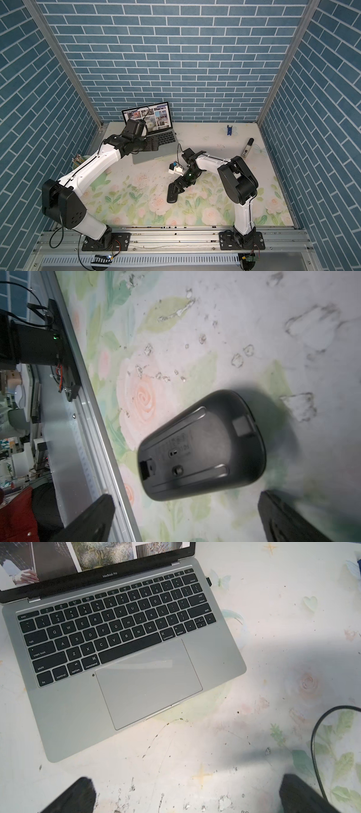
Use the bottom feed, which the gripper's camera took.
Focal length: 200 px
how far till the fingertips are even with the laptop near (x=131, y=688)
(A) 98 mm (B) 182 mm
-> B
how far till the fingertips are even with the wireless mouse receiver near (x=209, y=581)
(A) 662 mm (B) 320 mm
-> B
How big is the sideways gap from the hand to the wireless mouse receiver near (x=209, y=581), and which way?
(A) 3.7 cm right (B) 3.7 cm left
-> A
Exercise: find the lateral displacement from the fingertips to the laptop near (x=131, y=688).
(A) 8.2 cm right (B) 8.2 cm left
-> B
